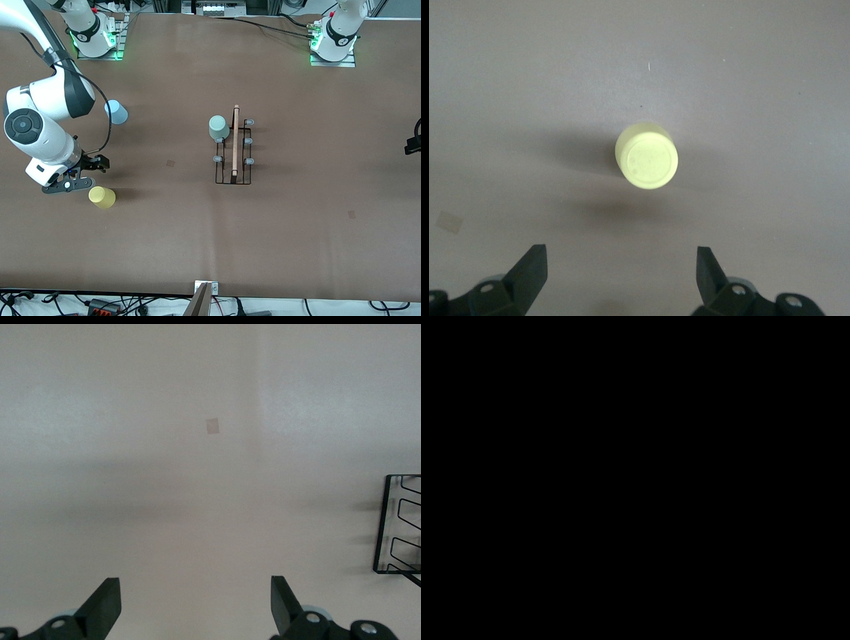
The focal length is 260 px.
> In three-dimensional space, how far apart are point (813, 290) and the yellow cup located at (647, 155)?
33.8 centimetres
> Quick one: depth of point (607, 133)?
32.4 centimetres
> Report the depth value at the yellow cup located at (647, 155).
24.7 centimetres
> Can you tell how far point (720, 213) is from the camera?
34.6 centimetres
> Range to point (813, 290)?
36.9 centimetres
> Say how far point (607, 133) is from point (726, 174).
16.6 centimetres
